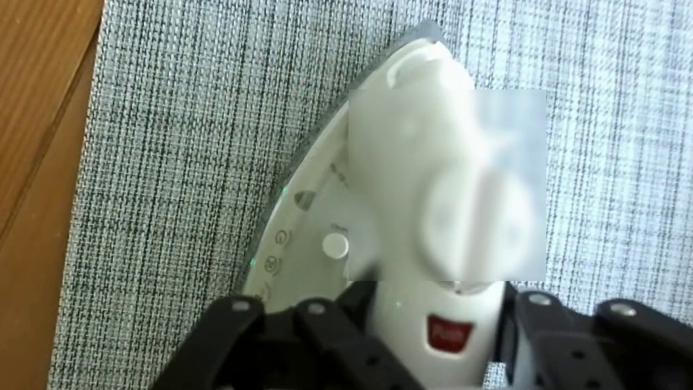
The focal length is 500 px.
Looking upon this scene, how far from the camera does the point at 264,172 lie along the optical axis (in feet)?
0.770

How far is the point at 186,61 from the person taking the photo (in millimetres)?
232

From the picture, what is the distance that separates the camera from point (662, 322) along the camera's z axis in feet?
0.386

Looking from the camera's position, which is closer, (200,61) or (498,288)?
(498,288)

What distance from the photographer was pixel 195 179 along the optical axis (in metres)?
0.230

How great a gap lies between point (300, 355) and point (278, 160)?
13.4 cm

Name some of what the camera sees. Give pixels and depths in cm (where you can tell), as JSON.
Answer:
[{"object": "handle", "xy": [434, 373]}, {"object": "nose", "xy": [430, 55]}, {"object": "red push button", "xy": [449, 334], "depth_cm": 12.8}]

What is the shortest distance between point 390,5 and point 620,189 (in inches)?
6.06

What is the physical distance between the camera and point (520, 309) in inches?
4.95

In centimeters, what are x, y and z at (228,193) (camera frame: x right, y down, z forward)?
(-5.5, -0.1, 23.2)

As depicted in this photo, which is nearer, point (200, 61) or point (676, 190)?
point (200, 61)

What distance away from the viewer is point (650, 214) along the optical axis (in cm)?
26.9

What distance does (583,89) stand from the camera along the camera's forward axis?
265mm

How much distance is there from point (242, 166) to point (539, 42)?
164 millimetres

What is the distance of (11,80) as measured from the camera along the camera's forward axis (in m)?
0.222

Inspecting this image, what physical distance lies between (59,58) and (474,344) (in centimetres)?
21.5

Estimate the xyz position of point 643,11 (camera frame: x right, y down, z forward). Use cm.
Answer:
(15.8, -9.7, 27.2)
